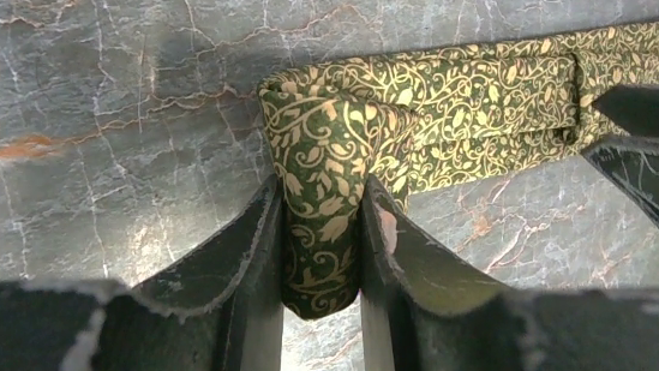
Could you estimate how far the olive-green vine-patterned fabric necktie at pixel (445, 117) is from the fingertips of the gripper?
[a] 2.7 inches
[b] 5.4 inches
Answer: a
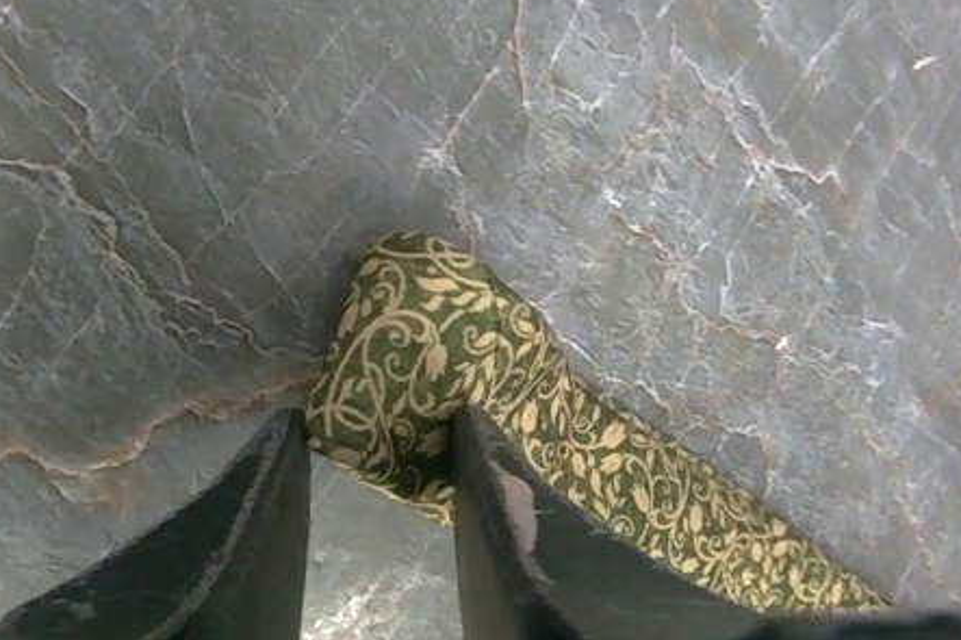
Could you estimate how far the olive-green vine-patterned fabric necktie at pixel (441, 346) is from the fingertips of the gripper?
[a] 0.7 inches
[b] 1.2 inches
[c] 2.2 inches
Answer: a
